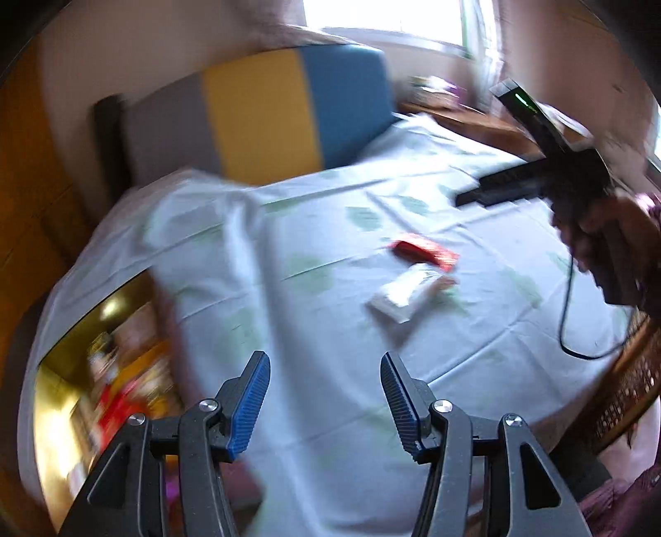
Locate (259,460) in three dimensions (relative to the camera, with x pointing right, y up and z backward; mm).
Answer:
(-51, -132, -158)

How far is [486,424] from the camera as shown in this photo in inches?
2.51

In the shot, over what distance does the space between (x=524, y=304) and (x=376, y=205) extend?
0.834ft

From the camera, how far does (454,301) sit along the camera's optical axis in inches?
9.48

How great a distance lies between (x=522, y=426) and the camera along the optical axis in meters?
0.055

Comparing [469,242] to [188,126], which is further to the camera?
[188,126]

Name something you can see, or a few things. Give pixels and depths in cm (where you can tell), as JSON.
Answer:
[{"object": "gold snack box", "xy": [62, 371]}, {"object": "white packet", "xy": [406, 290], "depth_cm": 23.9}, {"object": "cloud-print tablecloth", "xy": [330, 248], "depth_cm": 30.6}, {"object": "wicker chair", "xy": [632, 392]}, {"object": "red candy wrapper", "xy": [425, 252], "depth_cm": 27.4}]

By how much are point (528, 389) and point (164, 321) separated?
339 millimetres

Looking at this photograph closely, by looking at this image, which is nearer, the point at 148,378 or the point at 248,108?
the point at 148,378

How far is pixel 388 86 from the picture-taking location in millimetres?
768

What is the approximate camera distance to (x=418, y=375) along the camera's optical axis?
0.193 metres

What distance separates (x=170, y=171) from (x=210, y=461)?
1.029m

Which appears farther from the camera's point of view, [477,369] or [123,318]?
[123,318]

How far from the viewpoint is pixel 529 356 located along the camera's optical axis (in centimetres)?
18.5

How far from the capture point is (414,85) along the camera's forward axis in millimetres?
986

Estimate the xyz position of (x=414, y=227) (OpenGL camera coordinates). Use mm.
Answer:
(124, 85, -328)

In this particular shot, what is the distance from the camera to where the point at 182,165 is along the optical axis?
765mm

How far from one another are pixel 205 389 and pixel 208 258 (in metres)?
0.182
